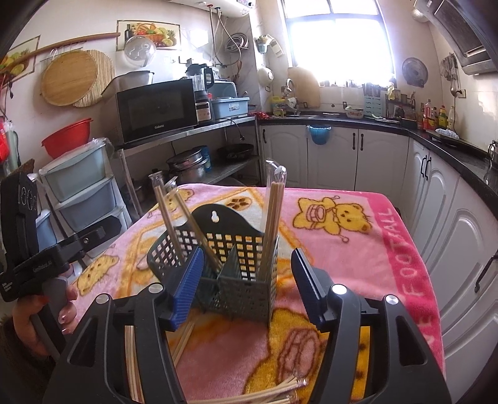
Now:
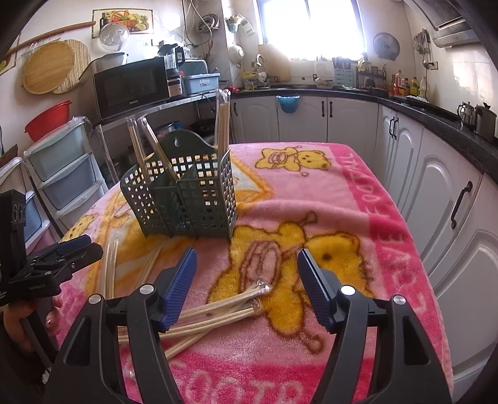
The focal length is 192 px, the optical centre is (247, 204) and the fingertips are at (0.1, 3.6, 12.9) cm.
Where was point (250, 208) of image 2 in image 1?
[290, 286]
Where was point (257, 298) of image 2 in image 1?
[294, 390]
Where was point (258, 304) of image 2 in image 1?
[294, 395]
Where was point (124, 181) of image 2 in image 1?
[151, 255]
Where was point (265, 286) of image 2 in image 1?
[302, 380]
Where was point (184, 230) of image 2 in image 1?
[219, 310]
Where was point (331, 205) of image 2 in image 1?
[371, 285]
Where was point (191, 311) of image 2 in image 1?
[229, 399]
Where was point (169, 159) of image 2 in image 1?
[204, 234]
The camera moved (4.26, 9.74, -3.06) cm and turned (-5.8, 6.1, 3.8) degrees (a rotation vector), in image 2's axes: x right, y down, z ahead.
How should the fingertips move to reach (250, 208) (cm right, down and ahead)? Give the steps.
Same point in image 1: (290, 286)
Lens distortion: too large to triangulate
Depth: about 34.2 cm
Right of the camera: about 0.7 cm
Down from the camera: about 0.6 cm
Offset = (right, down, depth) - fingertips = (0.7, 0.6, 34.2) - (0.1, 3.6, 12.9) = (0.6, -3.0, 21.3) cm
Between the fingers? no
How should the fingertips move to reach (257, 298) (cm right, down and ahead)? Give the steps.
Same point in image 1: (294, 390)
Lens distortion: too large to triangulate
Depth: about 19.7 cm
Right of the camera: about 1.1 cm
Down from the camera: about 10.6 cm
Offset = (right, down, depth) - fingertips = (1.1, 10.6, 19.7) - (0.1, 3.6, 12.9) = (1.0, 7.0, 6.8) cm
Between the fingers? no
